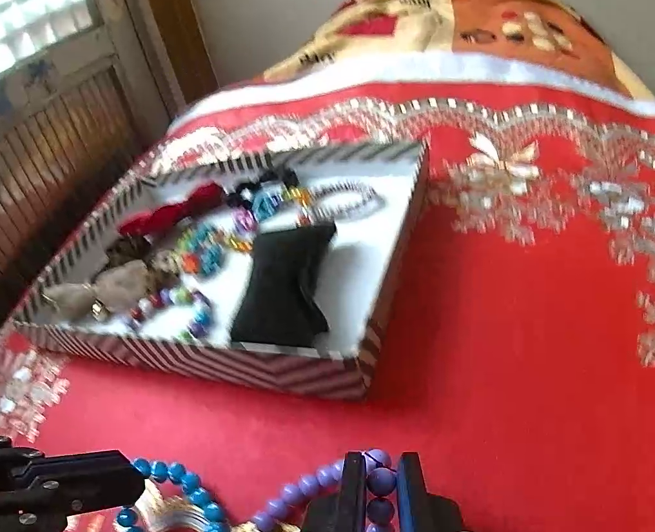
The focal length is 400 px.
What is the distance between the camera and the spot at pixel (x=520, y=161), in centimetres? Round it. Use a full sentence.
Along the camera's viewing axis, the spot at pixel (x=520, y=161) is 33 centimetres out.
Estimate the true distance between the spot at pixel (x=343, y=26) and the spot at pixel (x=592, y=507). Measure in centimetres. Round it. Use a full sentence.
The segment joining the spot at pixel (x=343, y=26) and the spot at pixel (x=592, y=507) has a length of 66 centimetres.
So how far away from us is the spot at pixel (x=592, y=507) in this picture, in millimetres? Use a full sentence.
Relative to the camera, the spot at pixel (x=592, y=507) sits at a depth of 111 millimetres.
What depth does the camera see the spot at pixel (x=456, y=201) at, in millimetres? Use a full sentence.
Relative to the camera, the spot at pixel (x=456, y=201) sits at a depth of 298 millimetres.
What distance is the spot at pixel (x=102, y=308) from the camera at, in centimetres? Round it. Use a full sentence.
From where the picture was taken, the spot at pixel (x=102, y=308) is about 28 centimetres away.
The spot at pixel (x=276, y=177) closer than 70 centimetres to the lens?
Yes
